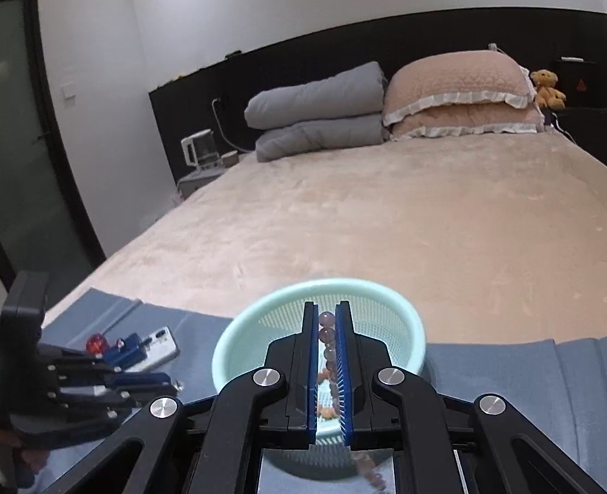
the spot at pixel (535, 347) or the spot at pixel (420, 82) nearer to camera
spot at pixel (535, 347)

Which is closer to the camera if you compare the spot at pixel (290, 370) and the spot at pixel (299, 221)?
spot at pixel (290, 370)

depth of the spot at pixel (240, 114)
(in centimeters) A rough figure will do. Leave out the unit.
185

Give me the depth of the spot at pixel (87, 204). (in centimeters) A rough figure will do. Leave out the unit.
163

Does the spot at pixel (207, 40) lie beyond 70 cm of the camera?
Yes

What distance is there between the spot at pixel (299, 221) and the spot at pixel (420, 82)? (in centimeters) A rough figure will do. Leave out the unit.
88

